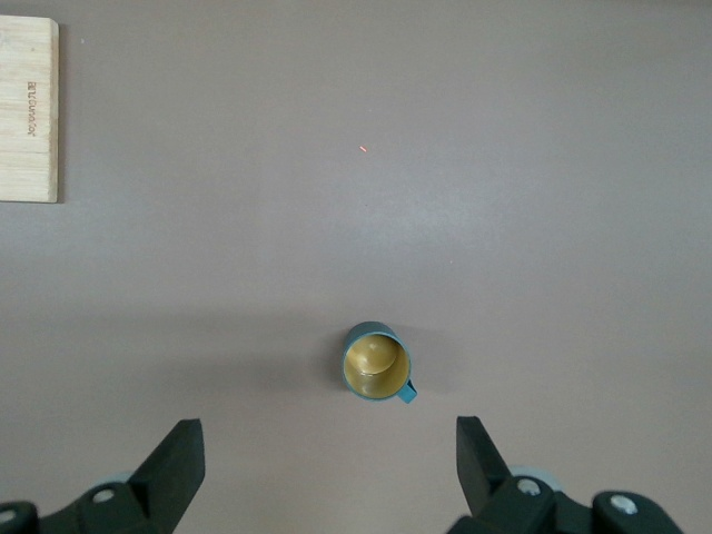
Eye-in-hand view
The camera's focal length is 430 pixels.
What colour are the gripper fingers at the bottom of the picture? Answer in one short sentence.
The gripper fingers are black.

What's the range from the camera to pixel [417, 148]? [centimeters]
It's 58cm away.

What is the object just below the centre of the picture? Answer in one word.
Mug

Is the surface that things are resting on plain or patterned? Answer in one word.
Plain

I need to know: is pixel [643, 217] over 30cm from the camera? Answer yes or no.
Yes

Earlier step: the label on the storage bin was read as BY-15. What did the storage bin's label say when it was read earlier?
It said BY-15.

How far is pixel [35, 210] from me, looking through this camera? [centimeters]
Its depth is about 58cm.

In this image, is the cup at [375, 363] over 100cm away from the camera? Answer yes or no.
No

